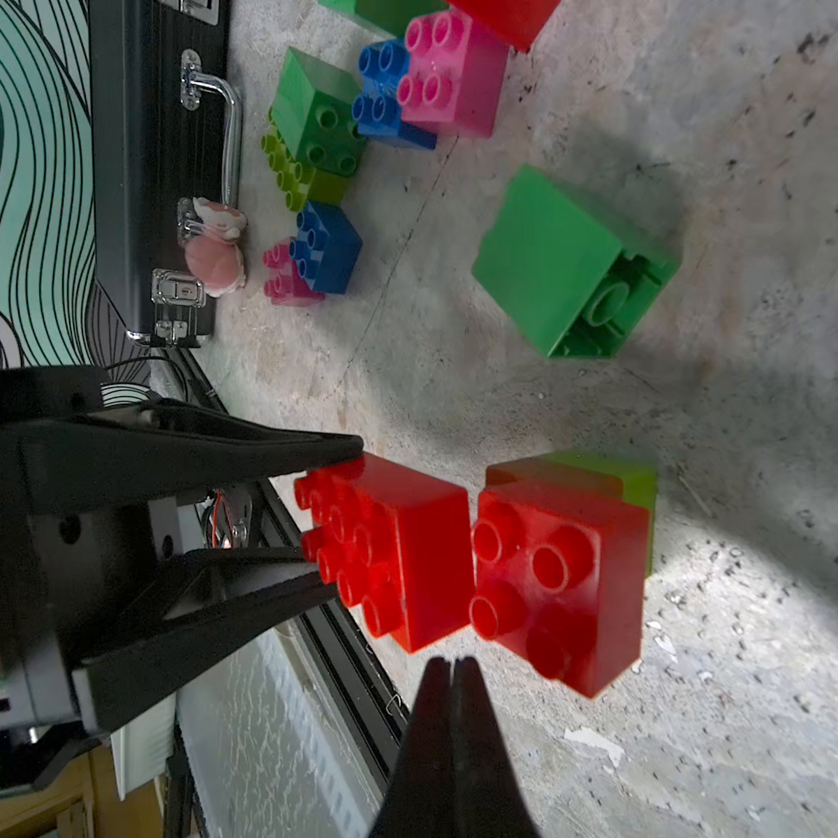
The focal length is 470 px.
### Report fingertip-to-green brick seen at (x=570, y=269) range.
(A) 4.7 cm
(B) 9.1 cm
(B) 9.1 cm

